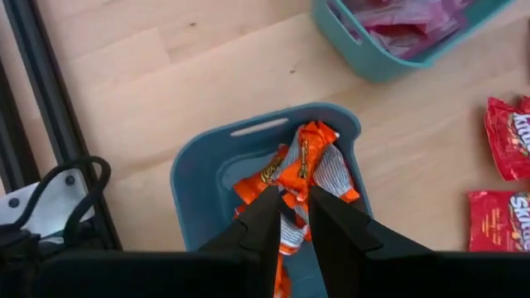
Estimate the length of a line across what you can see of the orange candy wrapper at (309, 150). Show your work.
Actual size: about 6.2 cm
Edges: (290, 190), (323, 123)
Size in pixels = sqrt((323 - 290)^2 + (190 - 123)^2) = 75 px
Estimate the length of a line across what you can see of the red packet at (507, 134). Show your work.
Actual size: about 7.3 cm
Edges: (507, 104), (507, 180)
Size in pixels = 180 - 104 = 76 px
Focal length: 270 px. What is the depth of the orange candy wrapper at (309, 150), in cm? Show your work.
Distance = focal length * actual size / size in pixels = 270 * 6.2 / 75 = 22.3 cm
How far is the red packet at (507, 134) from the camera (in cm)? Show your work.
Distance = focal length * actual size / size in pixels = 270 * 7.3 / 76 = 25.9 cm
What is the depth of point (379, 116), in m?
0.274
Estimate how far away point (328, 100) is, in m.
0.276
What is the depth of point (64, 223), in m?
0.241
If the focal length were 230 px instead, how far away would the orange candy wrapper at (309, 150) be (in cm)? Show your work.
Distance = focal length * actual size / size in pixels = 230 * 6.2 / 75 = 19.0 cm
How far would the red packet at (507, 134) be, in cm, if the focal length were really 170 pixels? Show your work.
Distance = focal length * actual size / size in pixels = 170 * 7.3 / 76 = 16.3 cm
